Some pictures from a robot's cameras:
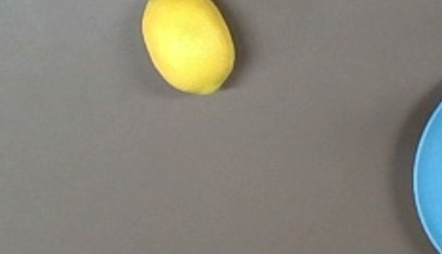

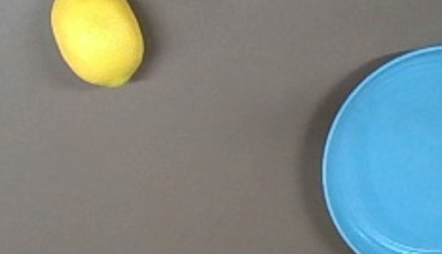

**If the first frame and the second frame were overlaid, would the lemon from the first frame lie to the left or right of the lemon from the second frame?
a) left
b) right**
b)

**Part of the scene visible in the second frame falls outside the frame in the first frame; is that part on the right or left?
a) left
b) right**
b)

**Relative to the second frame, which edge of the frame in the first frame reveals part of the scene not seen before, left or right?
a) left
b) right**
a)

